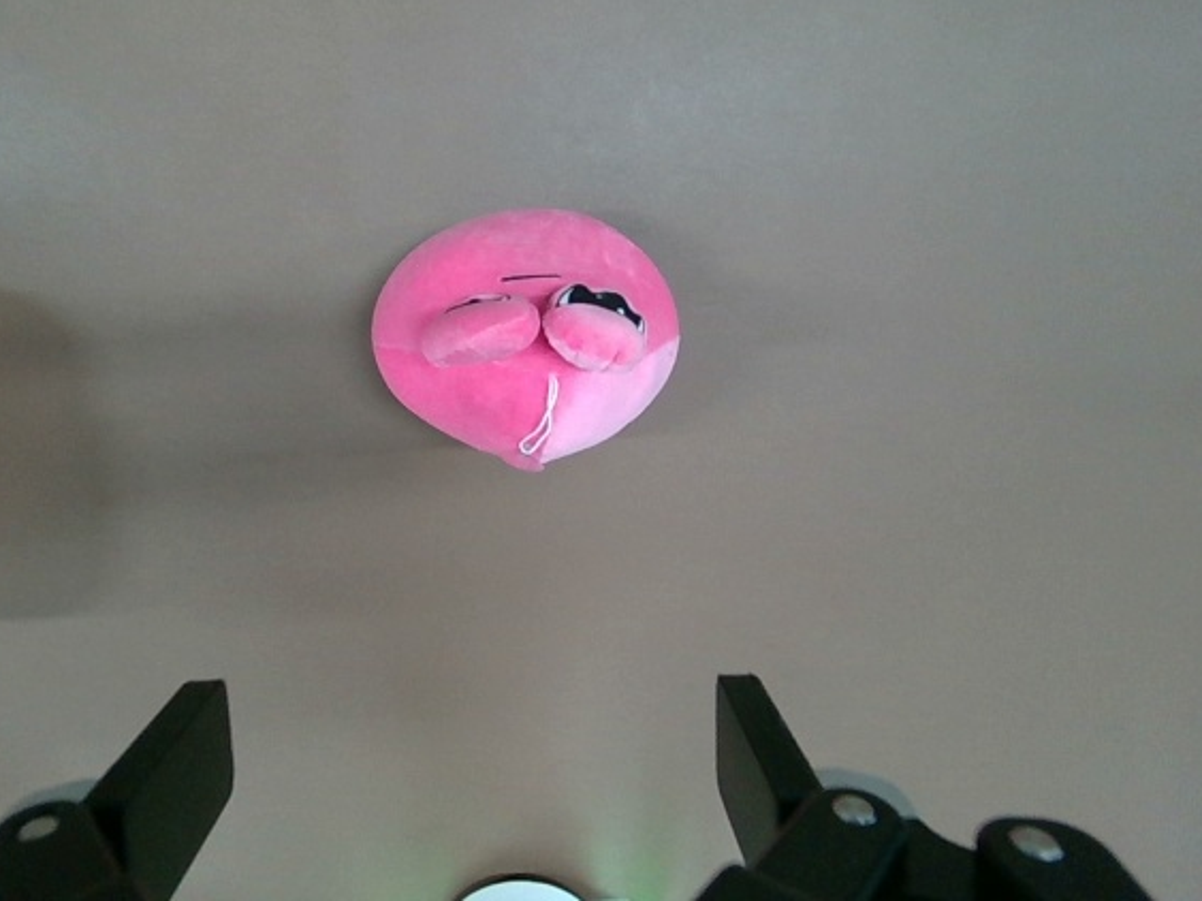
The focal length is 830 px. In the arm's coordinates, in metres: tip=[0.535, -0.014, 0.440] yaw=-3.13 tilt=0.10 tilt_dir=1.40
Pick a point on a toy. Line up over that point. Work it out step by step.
Toy: pixel (524, 353)
Spot straight below the gripper: (512, 385)
Offset right in the image ≈ 0.006 m
Offset up in the image ≈ 0.019 m
Image right, in the arm's axes = (cos(yaw), sin(yaw)) = (cos(-3.13), sin(-3.13)) = (-1.000, -0.012)
Image up, in the arm's axes = (-sin(yaw), cos(yaw)) = (0.012, -1.000)
Move = offset right · image right + offset up · image up = 0.006 · (-1.000, -0.012) + 0.019 · (0.012, -1.000) = (-0.006, -0.019) m
Goal = tip + move = (0.535, -0.014) + (-0.006, -0.019) = (0.529, -0.033) m
Distance to move = √((-0.006)² + (-0.019)²) = 0.01992 m
Lined up before the move (within 0.02 m)? 0.01992 < 0.02, so yes
